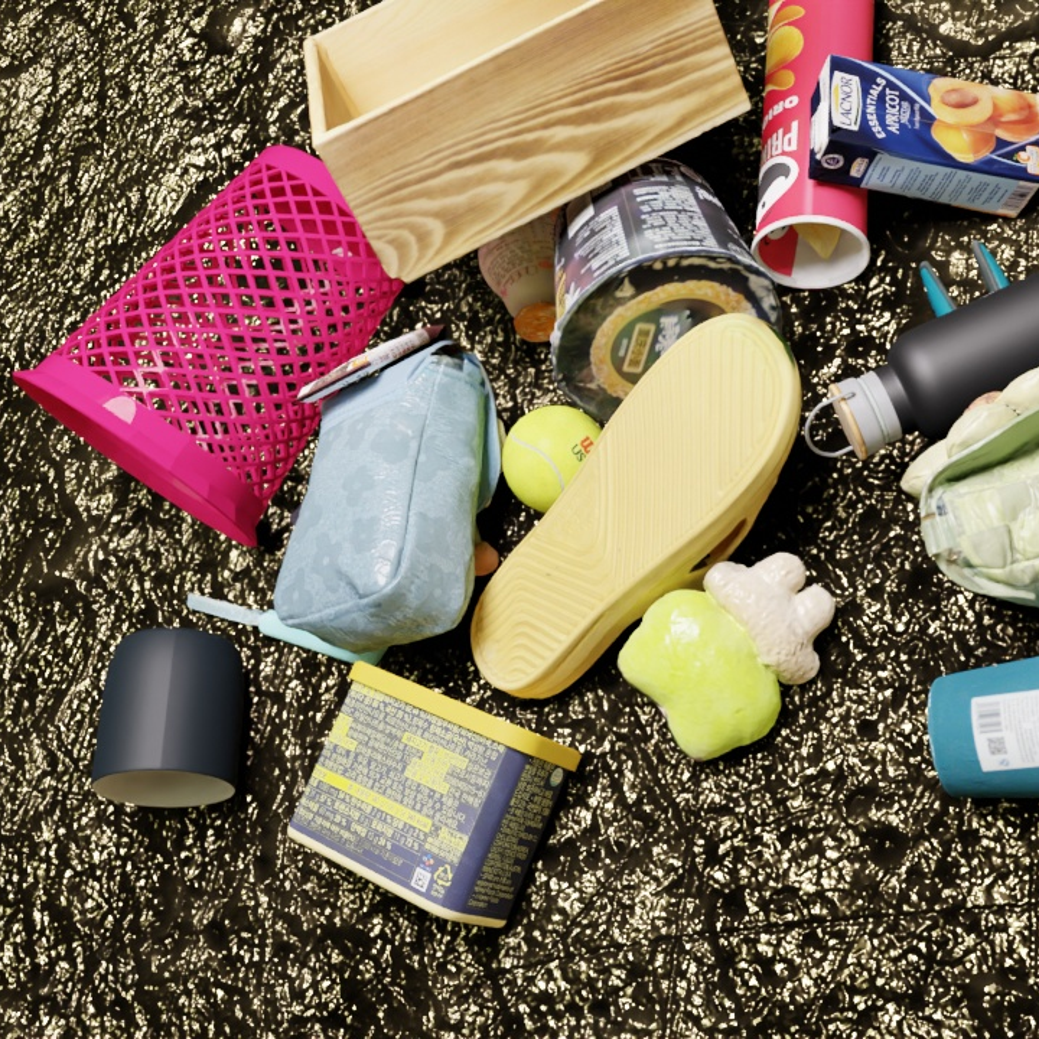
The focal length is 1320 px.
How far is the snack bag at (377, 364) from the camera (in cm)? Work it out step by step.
Edge pixels: (295, 400), (441, 324)
True span across the line of sight ≈ 10.7 cm
Apparent span = √((441 - 295)² + (400 - 324)²) = 165 px
Depth = focal length · true span / apparent span = 1320 · 10.7 / 165 = 85.6 cm
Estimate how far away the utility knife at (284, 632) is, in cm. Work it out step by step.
Edge pixels: (189, 594), (378, 661)
True span across the line of sight ≈ 13.3 cm
Apparent span = √((378 - 189)² + (661 - 594)²) = 201 px
Depth = focal length · true span / apparent span = 1320 · 13.3 / 201 = 87.3 cm
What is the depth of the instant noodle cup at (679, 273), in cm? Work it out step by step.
Edge pixels: (554, 380), (768, 273)
True span across the line of sight ≈ 14.1 cm
Apparent span = √((768 - 554)² + (380 - 273)²) = 239 px
Depth = focal length · true span / apparent span = 1320 · 14.1 / 239 = 77.9 cm
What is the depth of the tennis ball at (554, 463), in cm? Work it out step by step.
Edge pixels: (580, 410), (516, 496)
True span across the line of sight ≈ 6.5 cm
Apparent span = √((580 - 516)² + (496 - 410)²) = 107 px
Depth = focal length · true span / apparent span = 1320 · 6.5 / 107 = 80.2 cm
